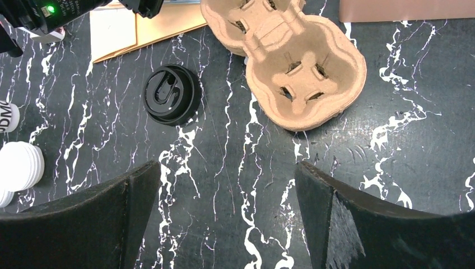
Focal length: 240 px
how wide the loose black lid near (171, 95) is in mm?
85
How far away does the loose black lid near (171, 95) sit from the point where this was shot in mm?
336
distance camera the cup carrier near (292, 56)
Report lengths in mm.
271
Next, the distance between the loose black lid near (171, 95) and the cup carrier near (292, 56). Report lengths in mm.
170
